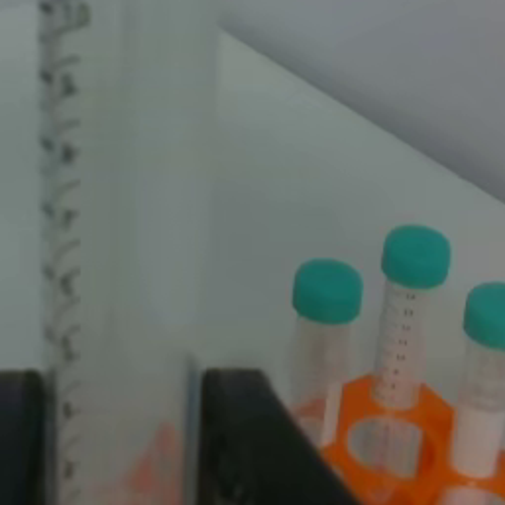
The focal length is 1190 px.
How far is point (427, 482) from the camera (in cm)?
38.9
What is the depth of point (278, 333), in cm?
54.7
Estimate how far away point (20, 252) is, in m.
0.60
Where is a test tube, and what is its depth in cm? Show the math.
Pixel: (327, 285)
Opposite edges: (291, 352), (348, 354)
Apparent size = √((348 − 291)² + (354 − 352)²) = 57 px
Actual size ≈ 1.8 cm
Depth = focal length × actual size ÷ apparent size = 1190 × 1.8 ÷ 57 = 37.6 cm
